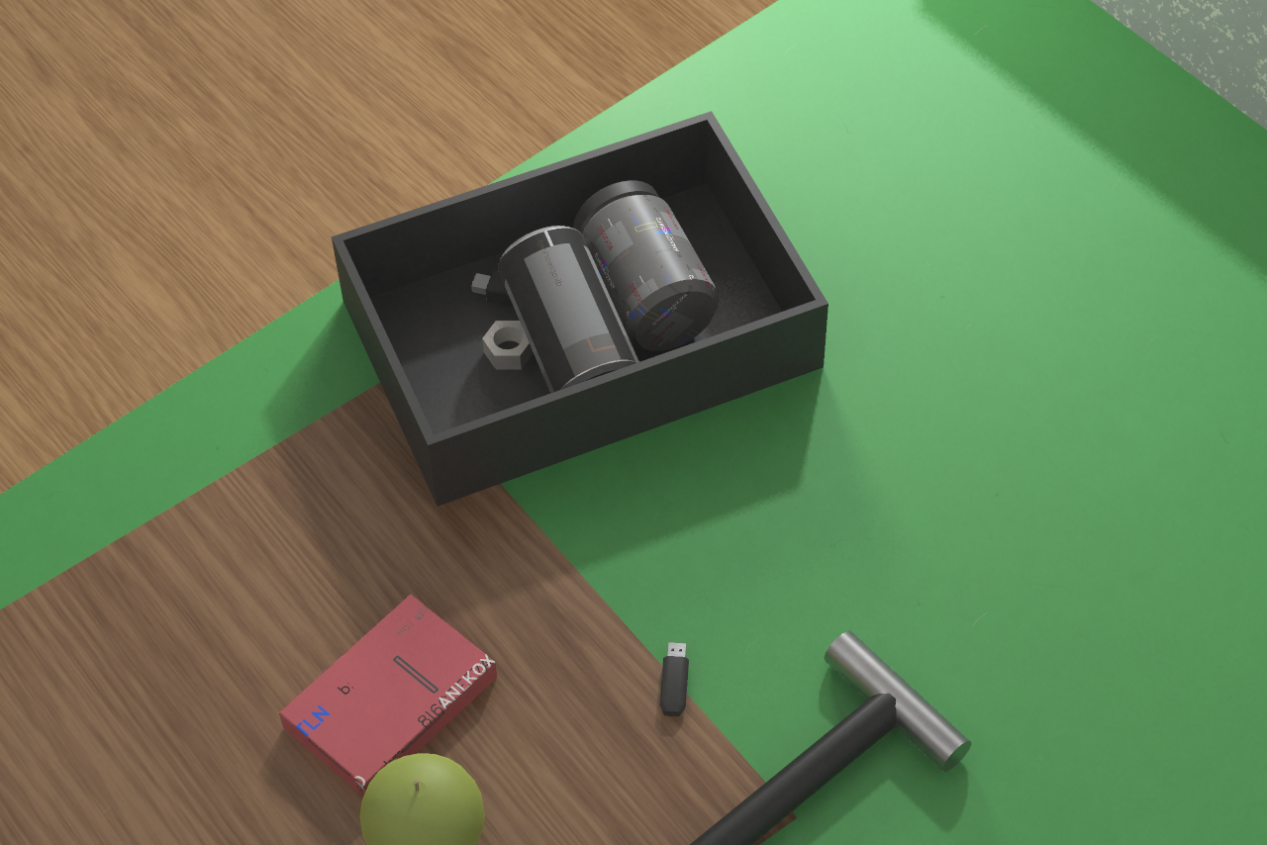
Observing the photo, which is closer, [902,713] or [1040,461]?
[902,713]

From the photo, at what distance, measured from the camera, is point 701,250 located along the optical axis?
1.839 m

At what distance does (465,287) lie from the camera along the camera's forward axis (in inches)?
71.74

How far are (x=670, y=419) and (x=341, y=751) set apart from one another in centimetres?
34.8

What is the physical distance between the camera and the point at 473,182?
2900 mm

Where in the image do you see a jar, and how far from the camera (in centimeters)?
(647, 265), 173.7 centimeters

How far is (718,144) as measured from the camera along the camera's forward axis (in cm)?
181.4

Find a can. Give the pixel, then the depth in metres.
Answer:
(564, 307), 1.715 metres

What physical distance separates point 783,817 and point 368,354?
0.476 m

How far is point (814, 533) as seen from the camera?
1.694 meters

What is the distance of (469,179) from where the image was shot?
2.902m

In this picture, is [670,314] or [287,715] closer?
[287,715]

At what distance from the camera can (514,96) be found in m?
2.979

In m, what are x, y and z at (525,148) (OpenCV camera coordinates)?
(-0.130, -0.328, 2.929)

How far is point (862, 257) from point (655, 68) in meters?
1.215

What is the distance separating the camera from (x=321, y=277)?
2.820m

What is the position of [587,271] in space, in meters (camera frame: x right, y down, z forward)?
(-0.033, -0.107, 1.735)

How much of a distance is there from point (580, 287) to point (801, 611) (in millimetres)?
278
